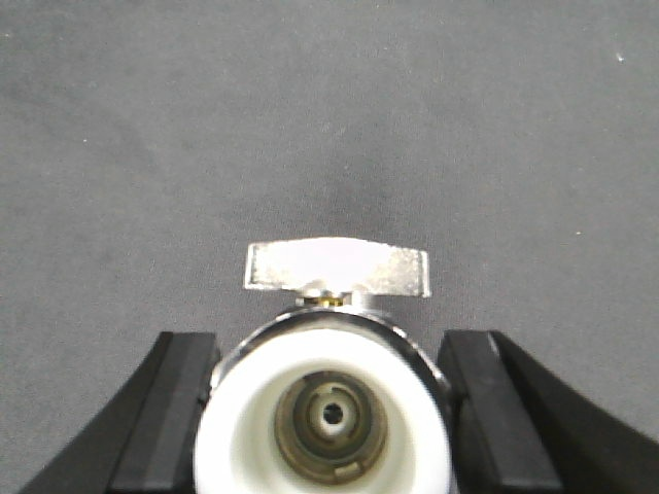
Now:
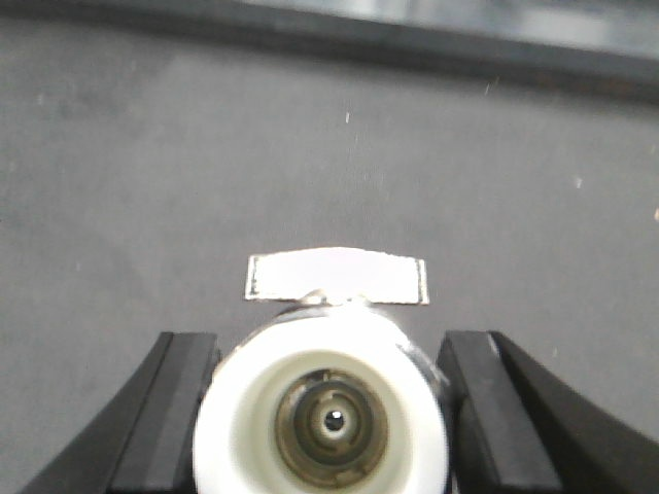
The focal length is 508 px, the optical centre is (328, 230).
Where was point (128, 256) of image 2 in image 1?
[136, 131]
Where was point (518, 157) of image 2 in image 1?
[556, 28]
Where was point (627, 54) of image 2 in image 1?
out of view
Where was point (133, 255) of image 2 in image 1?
[141, 130]
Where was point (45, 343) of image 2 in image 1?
[58, 216]
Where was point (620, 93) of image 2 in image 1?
out of view
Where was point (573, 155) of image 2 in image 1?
[616, 26]
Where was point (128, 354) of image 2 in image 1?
[142, 229]
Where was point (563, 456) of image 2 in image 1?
on the gripper
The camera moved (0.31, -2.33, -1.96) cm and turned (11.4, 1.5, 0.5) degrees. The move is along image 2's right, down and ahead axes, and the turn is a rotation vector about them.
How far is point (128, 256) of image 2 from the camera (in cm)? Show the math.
Match in image 1: (136, 131)
Lens distortion: small
Corrected for the turn = (136, 131) rotated by (-11.4, -1.5, -0.5) degrees = (124, 235)
Shift in y = 235 - 256 = -21 px
Pixels from centre = 235 - 230 = 5 px
Depth = (focal length * move down - pixels from centre * move ahead) / shift = (508 * (-2.33) - 5 * (-1.96)) / (-21) = (-1183.64 - (-9.8)) / (-21) = -1173.84 / (-21) = 55.9 cm
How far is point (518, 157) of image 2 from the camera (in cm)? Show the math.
Match in image 1: (556, 28)
Lens distortion: small
Corrected for the turn = (556, 28) rotated by (-11.4, -1.5, -0.5) degrees = (527, 138)
Shift in y = 138 - 157 = -19 px
Pixels from centre = 138 - 230 = -92 px
Depth = (focal length * move down - pixels from centre * move ahead) / shift = (508 * (-2.33) - (-92) * (-1.96)) / (-19) = (-1183.64 - 180.32) / (-19) = -1363.96 / (-19) = 71.8 cm
